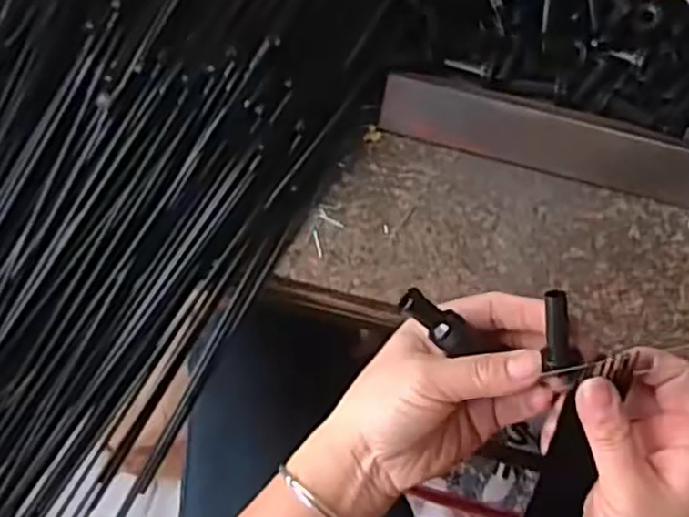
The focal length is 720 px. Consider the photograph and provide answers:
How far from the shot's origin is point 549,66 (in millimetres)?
464

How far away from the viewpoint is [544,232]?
437mm

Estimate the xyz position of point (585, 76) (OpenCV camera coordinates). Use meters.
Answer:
(0.158, -0.120, 0.460)

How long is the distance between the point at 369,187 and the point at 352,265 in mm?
52

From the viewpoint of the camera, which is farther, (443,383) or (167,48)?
(167,48)

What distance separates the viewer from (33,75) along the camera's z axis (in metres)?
0.427

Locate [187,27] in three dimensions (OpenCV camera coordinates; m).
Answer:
(-0.088, -0.133, 0.441)

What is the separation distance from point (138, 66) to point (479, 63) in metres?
0.205

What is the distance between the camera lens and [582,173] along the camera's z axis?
0.444 metres

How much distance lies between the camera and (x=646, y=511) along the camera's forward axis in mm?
286

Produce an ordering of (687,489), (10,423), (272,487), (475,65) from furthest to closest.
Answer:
(475,65) > (10,423) > (272,487) > (687,489)

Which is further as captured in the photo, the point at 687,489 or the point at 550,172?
the point at 550,172

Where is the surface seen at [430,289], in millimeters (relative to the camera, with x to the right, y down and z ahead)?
(52, 19, 429)

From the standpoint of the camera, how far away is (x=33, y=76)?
1.400 ft

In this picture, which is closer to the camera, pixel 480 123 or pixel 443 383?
pixel 443 383

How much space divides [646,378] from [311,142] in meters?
0.239

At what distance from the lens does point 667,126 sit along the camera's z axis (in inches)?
17.25

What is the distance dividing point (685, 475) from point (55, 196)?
0.357m

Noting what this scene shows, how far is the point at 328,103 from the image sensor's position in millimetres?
444

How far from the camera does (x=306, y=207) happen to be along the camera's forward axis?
452 mm

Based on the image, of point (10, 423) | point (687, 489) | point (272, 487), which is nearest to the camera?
point (687, 489)

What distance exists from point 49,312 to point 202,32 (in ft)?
0.593

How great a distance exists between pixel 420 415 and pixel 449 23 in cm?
26.7
